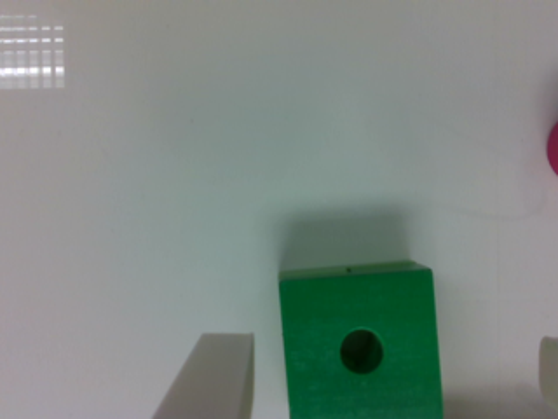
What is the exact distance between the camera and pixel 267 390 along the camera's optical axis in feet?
0.776

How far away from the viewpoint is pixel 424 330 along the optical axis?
208 millimetres

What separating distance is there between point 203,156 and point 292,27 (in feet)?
0.221

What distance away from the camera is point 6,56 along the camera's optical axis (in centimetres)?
23.0

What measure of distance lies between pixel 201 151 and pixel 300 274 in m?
0.069

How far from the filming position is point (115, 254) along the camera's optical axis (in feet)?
0.765

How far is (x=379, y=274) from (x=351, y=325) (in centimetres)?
2.3

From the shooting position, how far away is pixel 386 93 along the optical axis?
0.762ft

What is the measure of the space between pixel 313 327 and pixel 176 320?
0.210ft

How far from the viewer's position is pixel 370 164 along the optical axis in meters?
0.234

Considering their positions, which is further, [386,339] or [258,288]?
[258,288]

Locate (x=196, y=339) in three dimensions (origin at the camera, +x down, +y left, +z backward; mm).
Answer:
(58, 37, -235)

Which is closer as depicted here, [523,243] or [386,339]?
[386,339]

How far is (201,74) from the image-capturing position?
23.1 cm

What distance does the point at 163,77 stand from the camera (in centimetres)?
23.1

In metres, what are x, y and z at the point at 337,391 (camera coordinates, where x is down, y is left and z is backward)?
(0.071, -0.022, -0.208)

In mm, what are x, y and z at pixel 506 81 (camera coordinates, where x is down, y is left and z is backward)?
(-55, -98, -233)

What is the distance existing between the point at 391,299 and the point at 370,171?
57mm

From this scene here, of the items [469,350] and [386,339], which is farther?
[469,350]

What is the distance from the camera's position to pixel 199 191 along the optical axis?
233 millimetres
